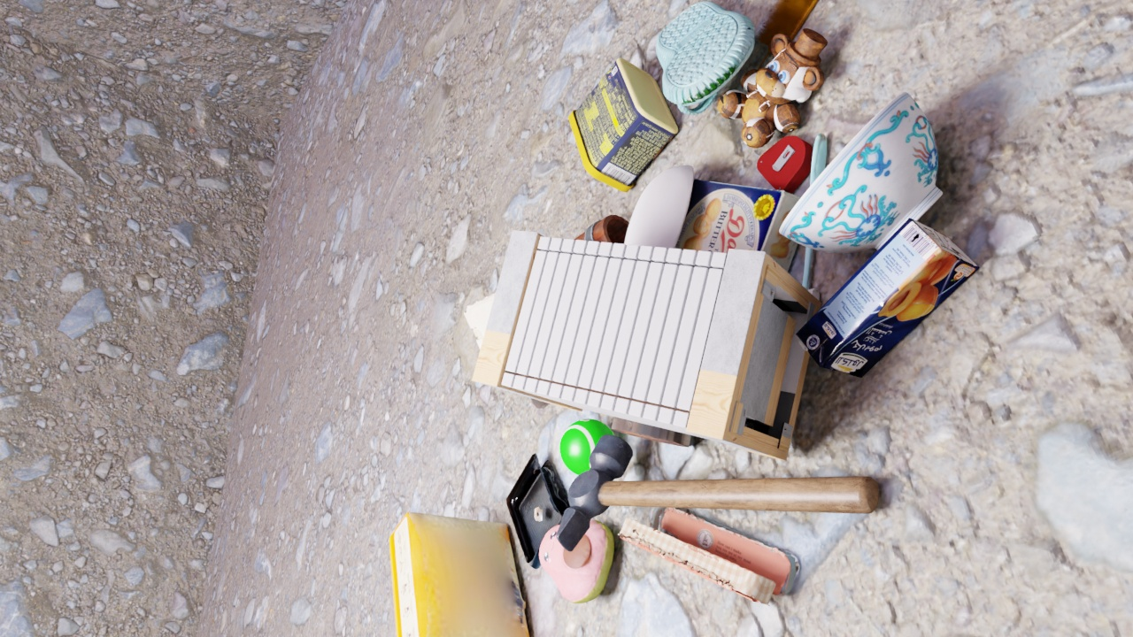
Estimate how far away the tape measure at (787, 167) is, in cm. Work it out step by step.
Opposite edges: (789, 135), (789, 192)
Real span parallel to the image plane: about 5.7 cm
Apparent span = 192 - 135 = 57 px
Focal length: about 810 px
Depth = focal length * real span / apparent span = 810 * 5.7 / 57 = 81.0 cm
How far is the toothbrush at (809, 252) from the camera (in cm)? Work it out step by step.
Opposite edges: (822, 133), (806, 289)
Real span parallel to the image plane: about 14.6 cm
Apparent span = sqrt((822 - 806)^2 + (289 - 133)^2) = 157 px
Depth = focal length * real span / apparent span = 810 * 14.6 / 157 = 75.3 cm
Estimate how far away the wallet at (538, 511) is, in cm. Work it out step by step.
Opposite edges: (533, 454), (537, 567)
Real span parallel to the image plane: about 13.9 cm
Apparent span = sqrt((537 - 533)^2 + (567 - 454)^2) = 113 px
Depth = focal length * real span / apparent span = 810 * 13.9 / 113 = 99.6 cm
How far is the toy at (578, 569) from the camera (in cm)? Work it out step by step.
Opposite edges: (591, 521), (590, 600)
Real span parallel to the image plane: about 8.7 cm
Apparent span = sqrt((591 - 590)^2 + (600 - 521)^2) = 79 px
Depth = focal length * real span / apparent span = 810 * 8.7 / 79 = 89.2 cm
